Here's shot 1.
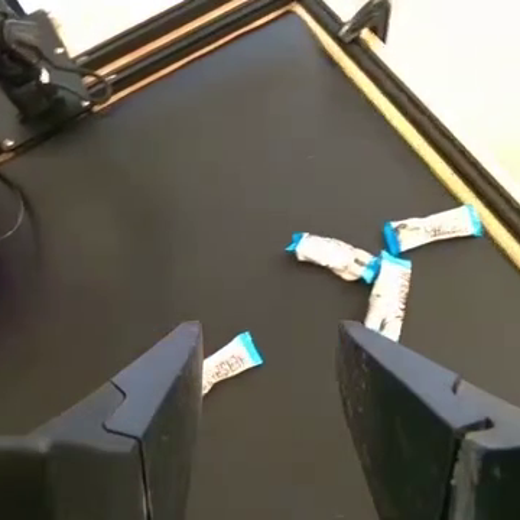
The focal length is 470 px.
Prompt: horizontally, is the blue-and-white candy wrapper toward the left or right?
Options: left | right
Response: right

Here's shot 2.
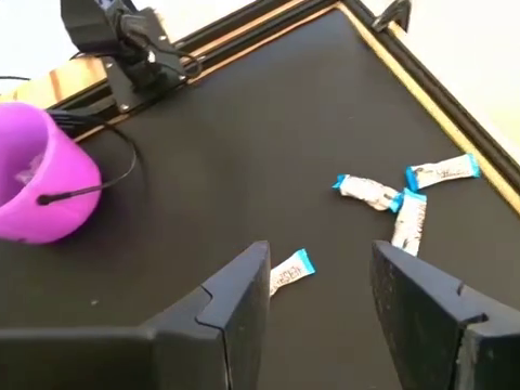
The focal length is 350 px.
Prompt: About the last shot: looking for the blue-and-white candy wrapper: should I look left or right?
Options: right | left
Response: right

